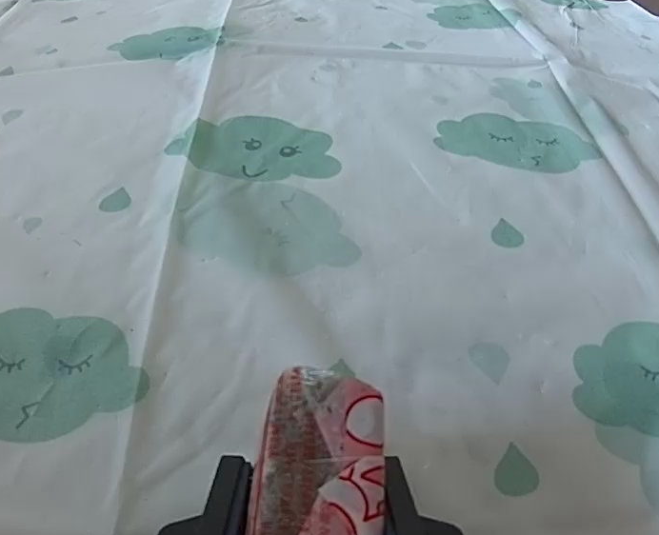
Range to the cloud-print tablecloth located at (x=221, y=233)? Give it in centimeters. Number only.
18.7
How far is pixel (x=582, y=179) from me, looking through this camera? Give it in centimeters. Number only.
21.9
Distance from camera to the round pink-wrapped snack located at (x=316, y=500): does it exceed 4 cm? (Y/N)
Y
